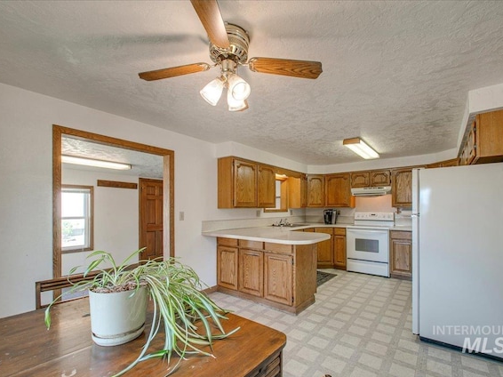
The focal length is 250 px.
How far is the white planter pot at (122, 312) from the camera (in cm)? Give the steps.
Edges: (89, 316), (146, 316)
Actual size ≈ 21.3 cm
Apparent size = 146 − 89 = 57 px
Depth = focal length × actual size ÷ apparent size = 250 × 21.3 ÷ 57 = 93.4 cm
